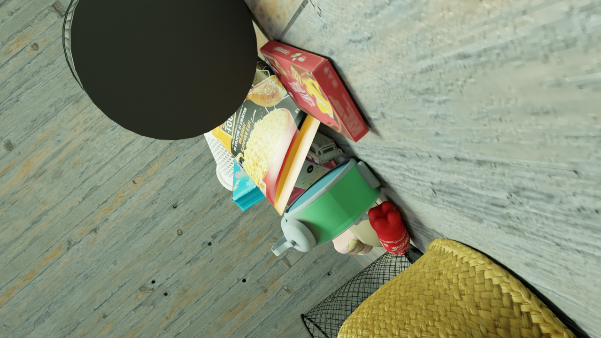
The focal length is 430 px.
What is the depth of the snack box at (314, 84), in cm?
44.3
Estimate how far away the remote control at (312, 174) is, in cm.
66.8
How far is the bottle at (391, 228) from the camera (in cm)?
61.6
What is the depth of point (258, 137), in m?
0.595
